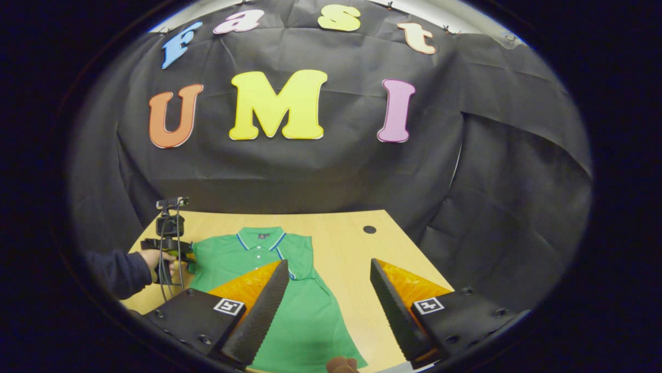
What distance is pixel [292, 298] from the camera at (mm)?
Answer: ~329 millimeters
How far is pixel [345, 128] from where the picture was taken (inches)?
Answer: ~24.5 inches
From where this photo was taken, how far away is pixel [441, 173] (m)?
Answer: ~0.745 meters
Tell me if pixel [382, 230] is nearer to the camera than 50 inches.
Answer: yes
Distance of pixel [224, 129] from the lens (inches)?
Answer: ~20.9 inches
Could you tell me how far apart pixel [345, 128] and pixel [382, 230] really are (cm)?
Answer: ~46.4 centimeters
